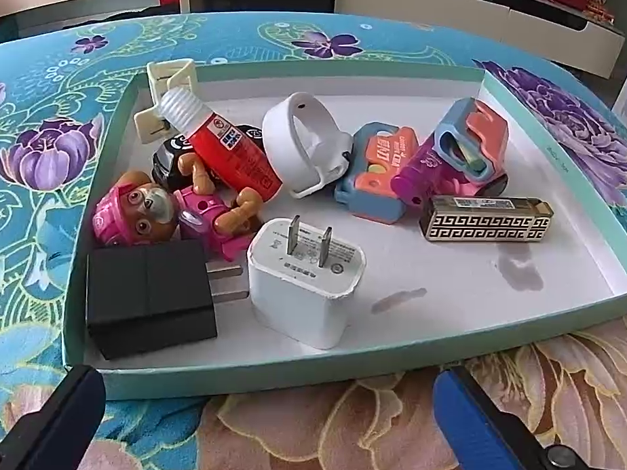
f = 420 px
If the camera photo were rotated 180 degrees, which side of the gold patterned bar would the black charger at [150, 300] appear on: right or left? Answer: right
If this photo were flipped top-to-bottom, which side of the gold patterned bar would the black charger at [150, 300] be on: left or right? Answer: left
